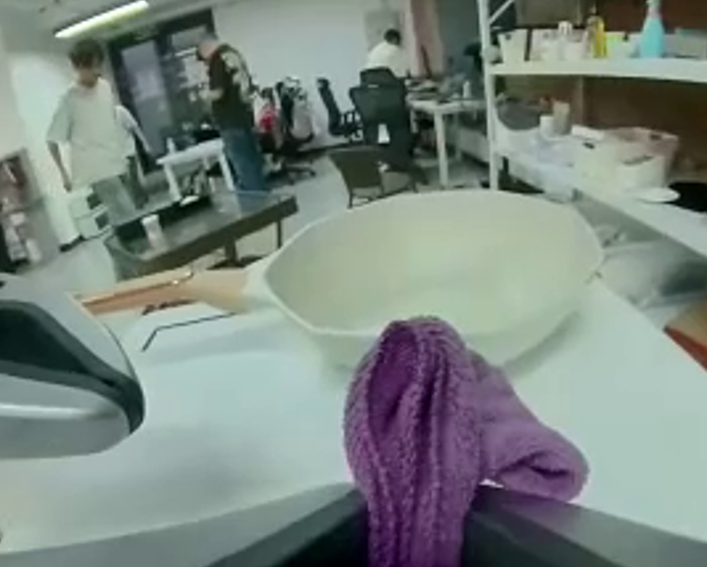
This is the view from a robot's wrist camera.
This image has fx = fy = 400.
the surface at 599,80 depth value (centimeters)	185.9
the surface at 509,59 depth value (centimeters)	168.2
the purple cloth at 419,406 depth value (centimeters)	9.5
